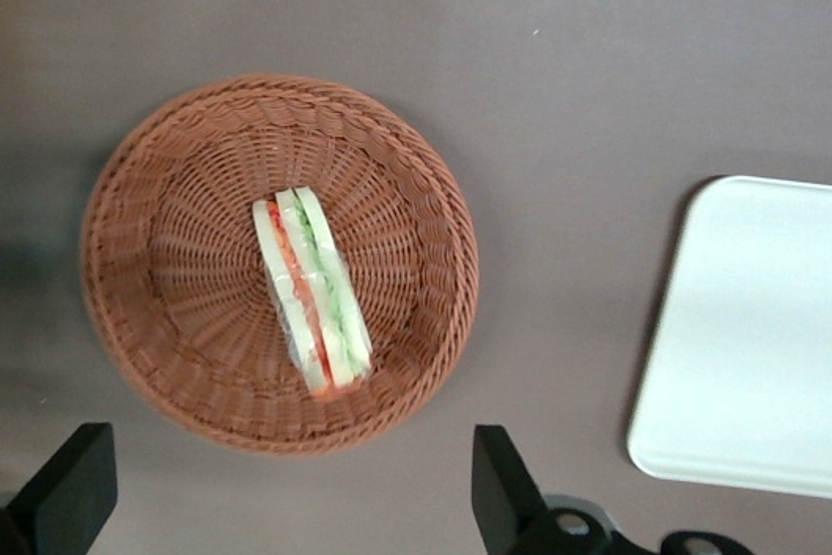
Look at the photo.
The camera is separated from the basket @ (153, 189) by 46.9cm.
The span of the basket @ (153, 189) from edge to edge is 28.9cm.
